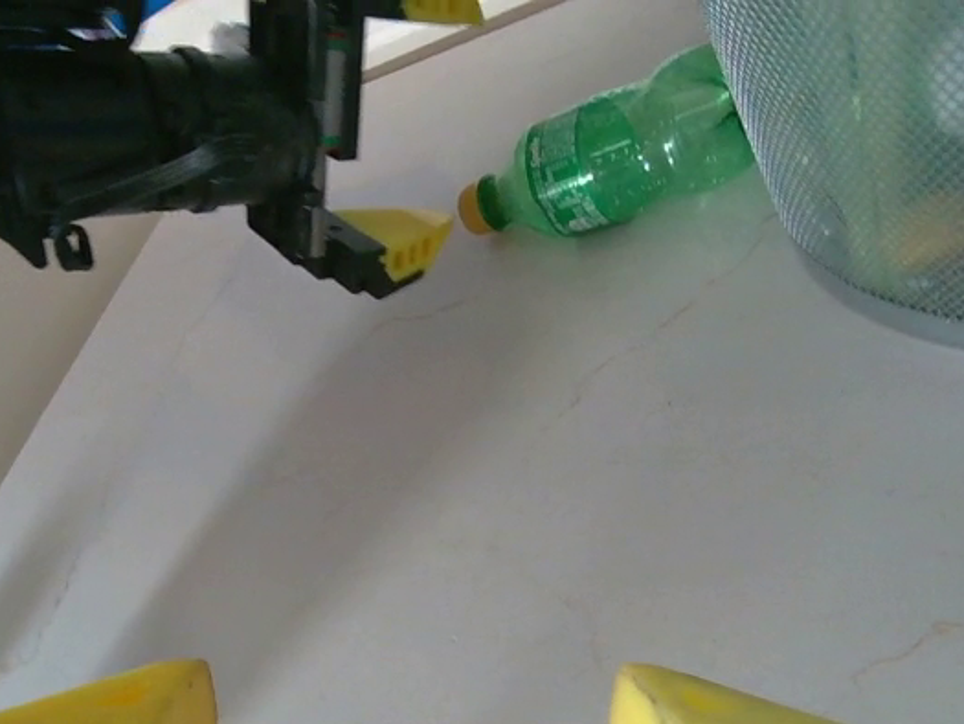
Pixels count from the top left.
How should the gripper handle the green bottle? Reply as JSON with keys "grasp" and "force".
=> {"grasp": "around the body, across its width", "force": "gentle, since the thin plastic can crumple"}
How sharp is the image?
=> The image is slightly soft and grainy, but the main objects are clear.
What advance is still needed to bring the fingertips level with the point at (627, 157)?
=> 28.1 cm
Left of the end effector or right of it, where's the point at (627, 157)?
=> right
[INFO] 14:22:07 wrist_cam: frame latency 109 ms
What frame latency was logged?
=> The logged frame latency was 109 ms.
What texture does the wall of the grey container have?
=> Fine metal mesh
